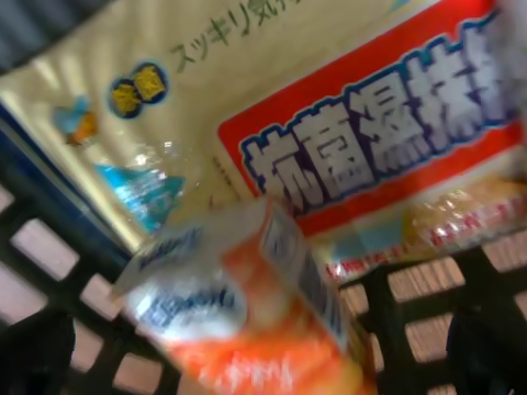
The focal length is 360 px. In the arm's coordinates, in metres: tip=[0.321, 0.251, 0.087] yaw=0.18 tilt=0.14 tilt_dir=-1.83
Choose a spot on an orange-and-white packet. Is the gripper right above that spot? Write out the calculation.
Orange-and-white packet: at (243, 307)
Where the gripper would land: (249, 324)
Gap right in the image ≈ -0.001 m
Gap up in the image ≈ 0.014 m
Image right, in the arm's axes = (cos(yaw), sin(yaw)) = (cos(0.18), sin(0.18)) = (0.984, 0.179)
Image up, in the arm's axes = (-sin(yaw), cos(yaw)) = (-0.179, 0.984)
Move = gap right * image right + gap up * image up = -0.001 * (0.984, 0.179) + 0.014 * (-0.179, 0.984) = (-0.003, 0.014) m
Goal = tip + move = (0.321, 0.251) + (-0.003, 0.014) = (0.318, 0.265) m
Distance to move = sqrt((-0.003)^2 + 0.014^2) = 0.014 m
Lined up (within 0.02 m)? 0.014 < 0.02, so yes
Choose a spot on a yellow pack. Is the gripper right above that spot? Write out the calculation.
Yellow pack: at (342, 121)
Where the gripper would land: (249, 324)
Gap right in the image ≈ 0.023 m
Gap up in the image ≈ 0.046 m
Image right, in the arm's axes = (cos(yaw), sin(yaw)) = (cos(0.18), sin(0.18)) = (0.984, 0.179)
Image up, in the arm's axes = (-sin(yaw), cos(yaw)) = (-0.179, 0.984)
Move = gap right * image right + gap up * image up = 0.023 * (0.984, 0.179) + 0.046 * (-0.179, 0.984) = (0.014, 0.049) m
Goal = tip + move = (0.321, 0.251) + (0.014, 0.049) = (0.335, 0.300) m
Distance to move = sqrt(0.014^2 + 0.049^2) = 0.051 m
Lined up (within 0.02 m)? 0.051 >= 0.02, so no
